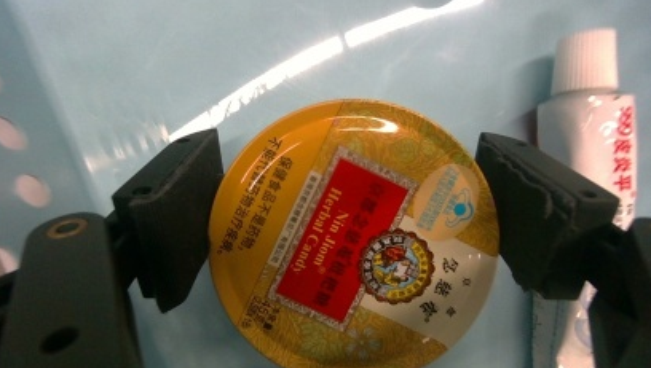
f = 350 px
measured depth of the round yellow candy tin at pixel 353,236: 7.2 cm
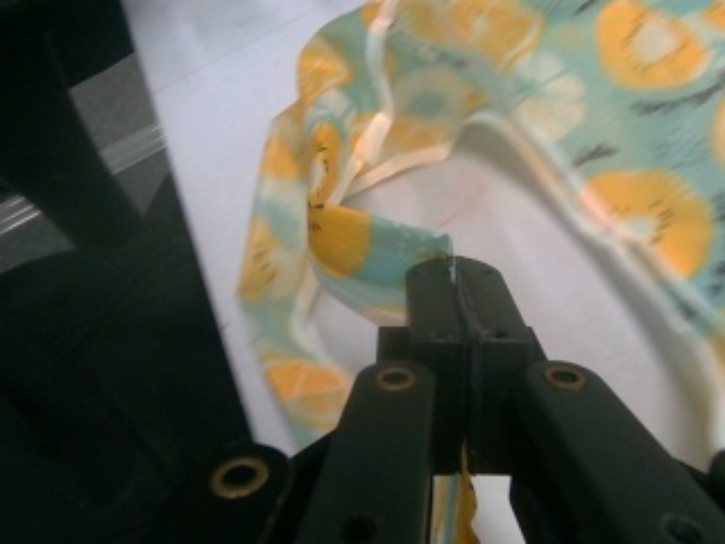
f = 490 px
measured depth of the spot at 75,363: 23.7 cm
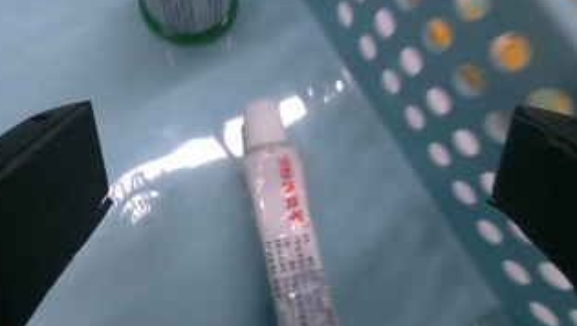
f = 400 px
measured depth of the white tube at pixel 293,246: 12.5 cm
